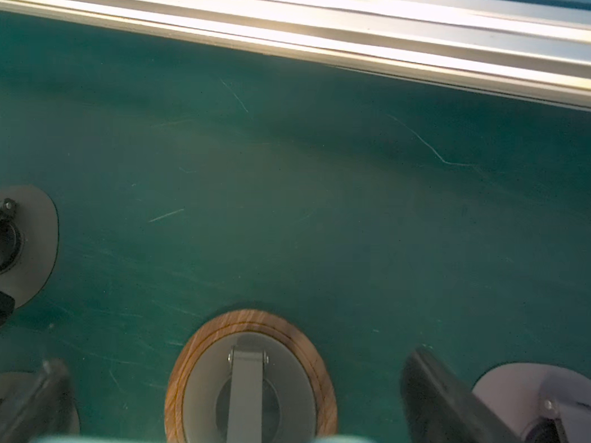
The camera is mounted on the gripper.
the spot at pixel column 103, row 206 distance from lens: 24.7 cm
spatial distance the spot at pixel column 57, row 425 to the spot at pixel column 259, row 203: 18.0 cm
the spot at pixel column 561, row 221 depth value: 26.5 cm
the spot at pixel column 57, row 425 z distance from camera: 8.7 cm
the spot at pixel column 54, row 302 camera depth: 23.1 cm
